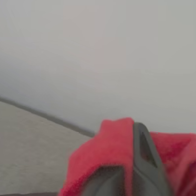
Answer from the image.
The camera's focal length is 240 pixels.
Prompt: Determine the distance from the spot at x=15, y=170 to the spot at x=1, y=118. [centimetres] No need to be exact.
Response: It's about 8 centimetres.

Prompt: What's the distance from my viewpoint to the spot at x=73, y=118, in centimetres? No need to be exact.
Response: Its depth is about 44 centimetres.

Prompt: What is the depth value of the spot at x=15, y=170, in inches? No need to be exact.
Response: The camera is 11 inches from the spot at x=15, y=170.

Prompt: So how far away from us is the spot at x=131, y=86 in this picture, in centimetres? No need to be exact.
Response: Close to 35 centimetres.

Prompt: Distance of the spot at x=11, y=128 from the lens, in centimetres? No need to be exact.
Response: 31 centimetres.

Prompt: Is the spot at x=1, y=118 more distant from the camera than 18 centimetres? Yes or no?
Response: Yes

